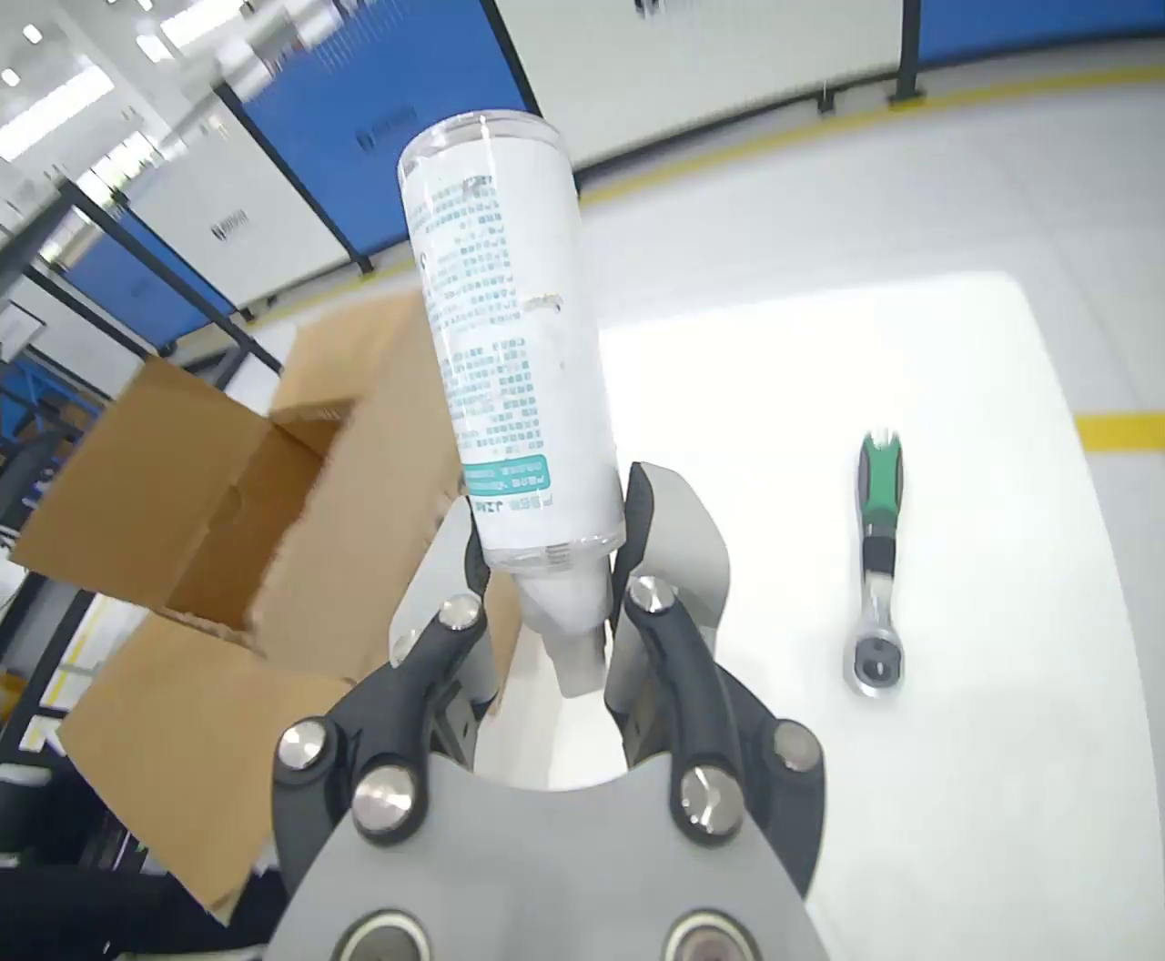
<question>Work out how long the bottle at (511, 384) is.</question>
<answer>13.5cm.</answer>
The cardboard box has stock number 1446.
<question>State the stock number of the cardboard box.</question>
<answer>The cardboard box's stock number is 1446.</answer>
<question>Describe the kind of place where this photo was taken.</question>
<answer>It is a bright indoor industrial space with blue and white partition panels and a light floor marked with yellow lines.</answer>
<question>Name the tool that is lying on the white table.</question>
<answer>A ratchet wrench</answer>
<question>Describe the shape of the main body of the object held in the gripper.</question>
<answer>Its main body is a cylinder.</answer>
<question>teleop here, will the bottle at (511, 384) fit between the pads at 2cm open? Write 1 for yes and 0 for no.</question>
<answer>0</answer>
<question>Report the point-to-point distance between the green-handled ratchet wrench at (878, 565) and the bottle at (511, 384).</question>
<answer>31.5cm.</answer>
